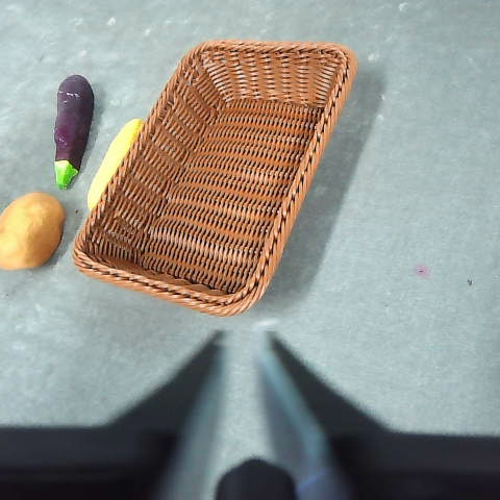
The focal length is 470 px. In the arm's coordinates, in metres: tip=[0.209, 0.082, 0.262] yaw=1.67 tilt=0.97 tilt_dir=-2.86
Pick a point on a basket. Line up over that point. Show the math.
Basket: at (309, 172)
Spot straight below the gripper: (338, 469)
Gap right in the picture ≈ 0.006 m, after correcting for the viewing angle (in raw pixels, the point is left of the landing spot)
Gap up in the picture ≈ 0.218 m
Picture right, in the arm's axes = (cos(yaw), sin(yaw)) = (cos(1.67), sin(1.67)) = (-0.099, 0.995)
Picture up, in the arm's axes = (-sin(yaw), cos(yaw)) = (-0.995, -0.099)
Move = gap right × picture right + gap up × picture up = 0.006 × (-0.099, 0.995) + 0.218 × (-0.995, -0.099) = (-0.218, -0.016) m
New position = tip + move = (0.209, 0.082) + (-0.218, -0.016) = (-0.009, 0.066) m
Length of the move = √((-0.218)² + (-0.016)²) = 0.219 m
Lined up before moving (within 0.02 m)? 0.219 ≥ 0.02, so no
